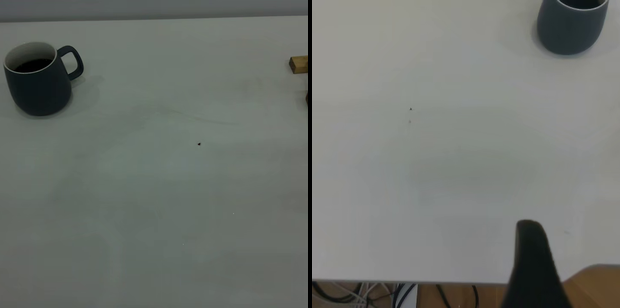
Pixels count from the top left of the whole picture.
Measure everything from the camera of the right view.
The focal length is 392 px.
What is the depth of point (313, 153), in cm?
53.3
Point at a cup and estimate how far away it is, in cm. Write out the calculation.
Position in the image: (570, 29)
Edge pixels: (537, 27), (602, 27)
Span in pixels = 602 - 537 = 65 px
Actual span ≈ 9.3 cm
Distance from the camera = focal length × actual span / span in pixels = 392 × 9.3 / 65 = 56.1 cm
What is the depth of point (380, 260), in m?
0.475
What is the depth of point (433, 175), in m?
0.520
